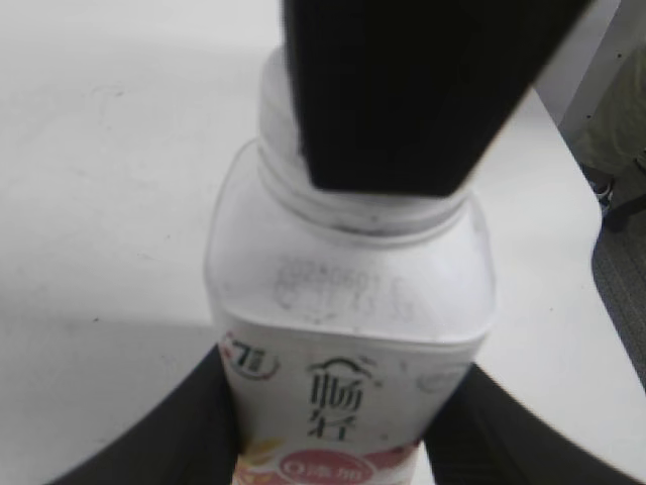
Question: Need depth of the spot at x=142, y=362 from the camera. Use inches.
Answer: 6.7

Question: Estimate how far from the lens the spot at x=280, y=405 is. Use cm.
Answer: 9.0

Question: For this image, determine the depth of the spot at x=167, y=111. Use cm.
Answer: 27.3

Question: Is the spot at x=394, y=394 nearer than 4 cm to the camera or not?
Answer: no

